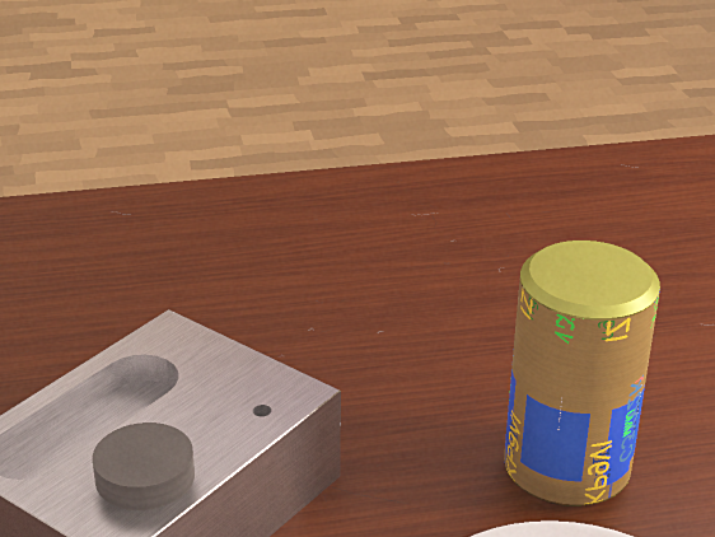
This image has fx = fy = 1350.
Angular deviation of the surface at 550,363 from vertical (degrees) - 0 degrees
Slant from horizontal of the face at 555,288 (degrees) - 1 degree
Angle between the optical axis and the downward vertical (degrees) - 58 degrees
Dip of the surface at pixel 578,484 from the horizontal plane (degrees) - 90 degrees
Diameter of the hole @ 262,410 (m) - 0.009 meters
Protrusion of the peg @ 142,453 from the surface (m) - 0.014 meters
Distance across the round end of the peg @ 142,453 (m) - 0.045 meters
